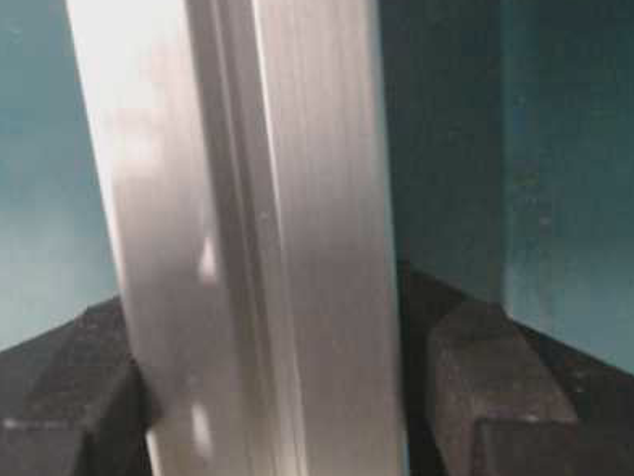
Camera-to-spot at 455,371 range in millimetres? Answer in JSON.
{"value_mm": 103}
What distance is the spot at 199,192 from the camera at in millimetres? Answer in JSON.
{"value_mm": 105}
distance from camera to the rail at 255,281 in millimetres? Answer in JSON.
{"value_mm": 112}
Which sits further from the lens, the spot at 570,108 or the spot at 625,384? Answer in JSON.
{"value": "spot at 570,108"}
